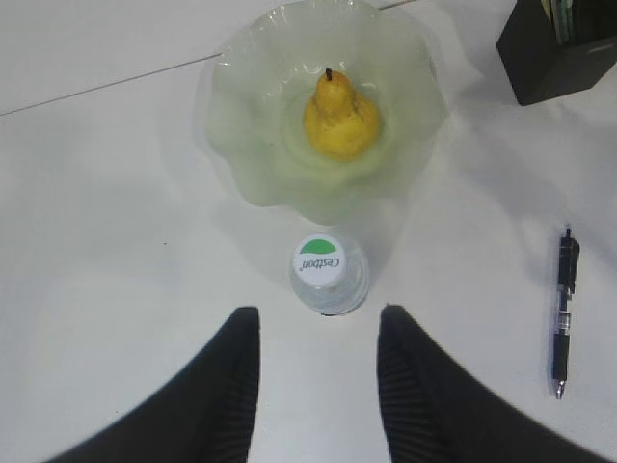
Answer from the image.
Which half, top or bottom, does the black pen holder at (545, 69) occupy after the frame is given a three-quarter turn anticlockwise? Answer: Bottom
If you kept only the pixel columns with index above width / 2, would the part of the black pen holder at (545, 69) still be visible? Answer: Yes
